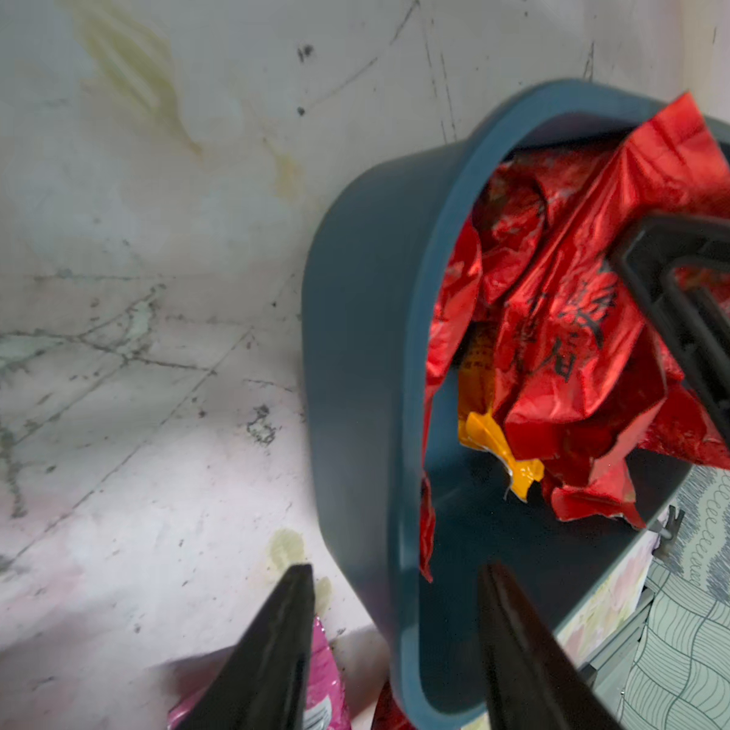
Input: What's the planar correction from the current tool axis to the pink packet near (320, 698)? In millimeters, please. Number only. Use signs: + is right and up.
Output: (-27, -78)
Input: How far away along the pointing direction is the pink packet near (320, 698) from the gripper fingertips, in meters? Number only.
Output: 0.016
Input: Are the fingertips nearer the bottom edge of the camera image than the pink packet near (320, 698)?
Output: no
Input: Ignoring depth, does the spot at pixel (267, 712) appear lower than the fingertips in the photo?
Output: yes
